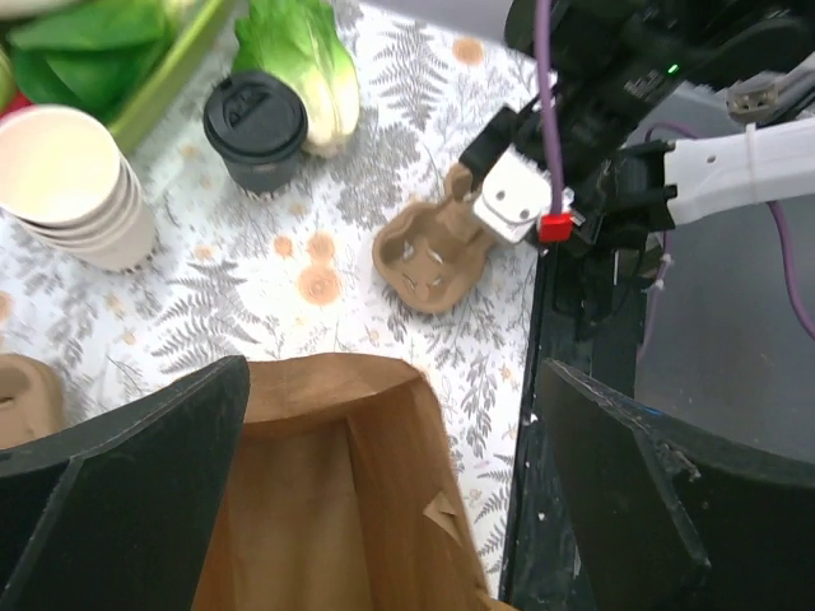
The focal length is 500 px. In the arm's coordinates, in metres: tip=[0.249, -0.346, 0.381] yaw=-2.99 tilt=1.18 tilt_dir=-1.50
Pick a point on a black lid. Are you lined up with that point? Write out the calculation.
Black lid: at (256, 121)
Where the gripper would land if lowered straight down: (362, 400)
Error right in the image ≈ -0.080 m
Error up in the image ≈ 0.252 m
Image right, in the arm's axes = (cos(yaw), sin(yaw)) = (cos(-2.99), sin(-2.99)) = (-0.989, -0.151)
Image up, in the arm's axes = (-sin(yaw), cos(yaw)) = (0.151, -0.989)
Move = error right × image right + error up × image up = -0.080 × (-0.989, -0.151) + 0.252 × (0.151, -0.989) = (0.117, -0.237) m
Target = tip + move = (0.249, -0.346) + (0.117, -0.237) = (0.366, -0.583) m
Length of the move = √(0.117² + (-0.237)²) = 0.264 m
Lined up (within 0.02 m)? 0.264 ≥ 0.02, so no
